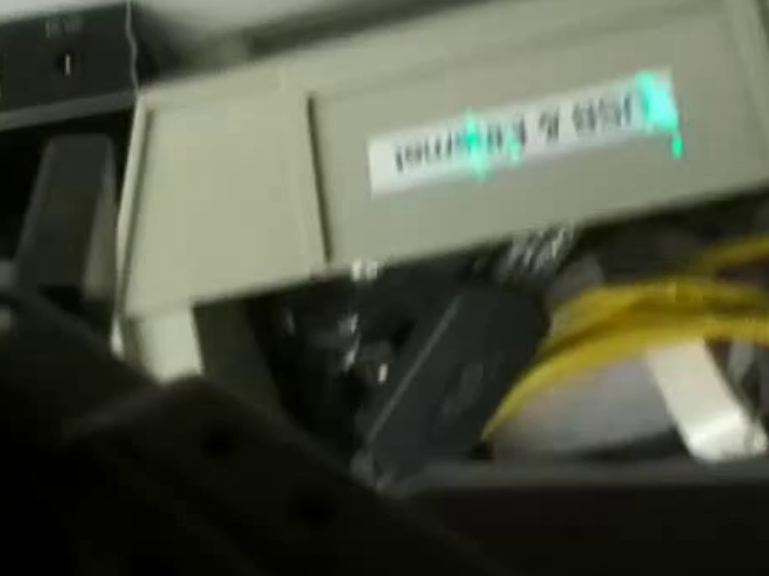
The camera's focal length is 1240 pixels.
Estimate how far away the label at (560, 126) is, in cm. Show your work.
Physical size: about 7.2 cm
Edge pixels: (367, 151), (678, 111)
Size in pixels = sqrt((678 - 367)^2 + (151 - 111)^2) = 314 px
Distance from the camera = focal length * physical size / size in pixels = 1240 * 7.2 / 314 = 28.4 cm
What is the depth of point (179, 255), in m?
0.30
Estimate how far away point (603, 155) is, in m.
0.28
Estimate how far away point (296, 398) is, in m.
0.35
